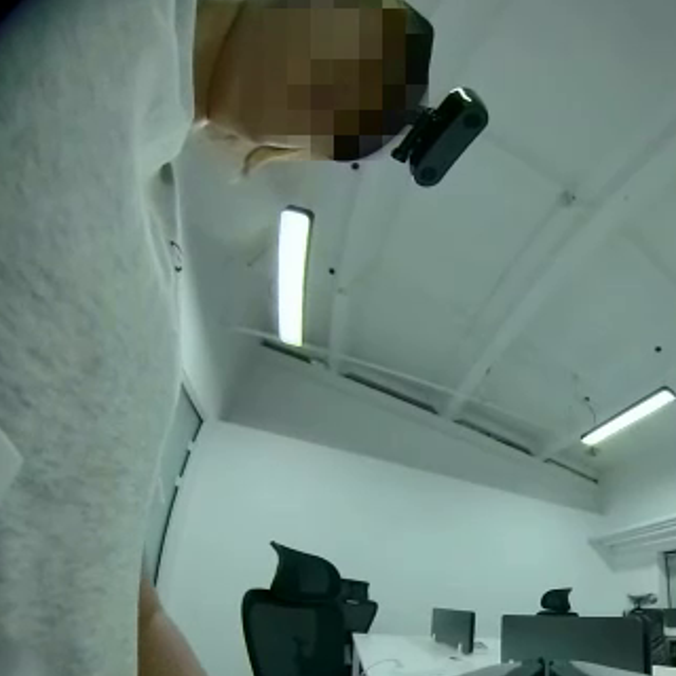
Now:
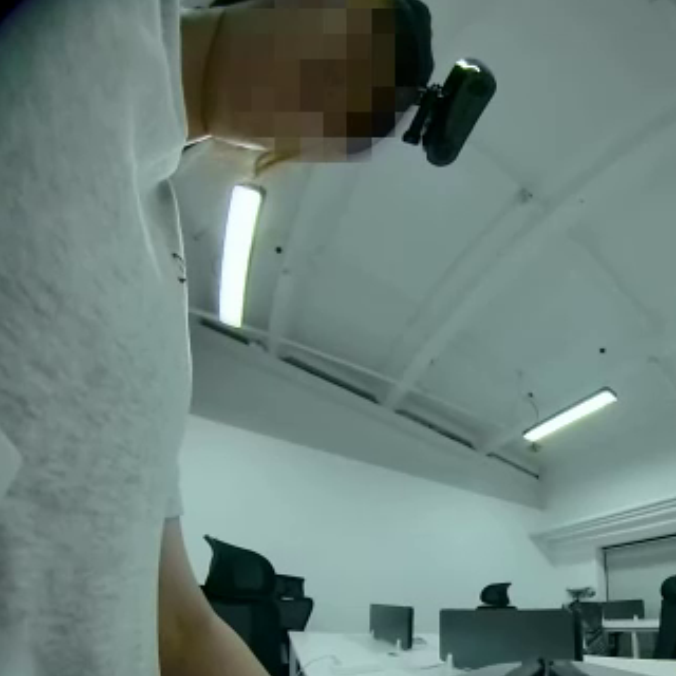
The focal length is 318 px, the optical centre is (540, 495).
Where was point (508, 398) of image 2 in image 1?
[564, 403]
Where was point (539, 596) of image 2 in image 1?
[601, 603]
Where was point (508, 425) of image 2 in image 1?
[565, 430]
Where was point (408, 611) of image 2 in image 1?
[470, 616]
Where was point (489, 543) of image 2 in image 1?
[549, 549]
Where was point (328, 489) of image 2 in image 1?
[392, 497]
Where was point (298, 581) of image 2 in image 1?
[363, 586]
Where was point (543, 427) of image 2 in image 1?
[601, 431]
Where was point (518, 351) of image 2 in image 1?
[573, 355]
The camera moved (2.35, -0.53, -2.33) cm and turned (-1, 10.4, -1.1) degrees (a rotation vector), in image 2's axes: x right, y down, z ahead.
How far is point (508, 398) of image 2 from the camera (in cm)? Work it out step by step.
In image 1: (564, 403)
Lens distortion: small
With the camera's turn undone = (564, 403) rotated by (1, -10.4, 1.1) degrees = (508, 397)
Parallax in y = 397 - 398 = -1 px, too small to triangulate
Estimated depth: about 375.8 cm
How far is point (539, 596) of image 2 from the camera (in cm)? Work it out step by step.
In image 1: (601, 603)
Lens distortion: small
With the camera's turn undone = (601, 603) rotated by (1, -10.4, 1.1) degrees = (540, 596)
Parallax in x = 540 - 539 = 1 px, too small to triangulate
Estimated depth: about 450.3 cm
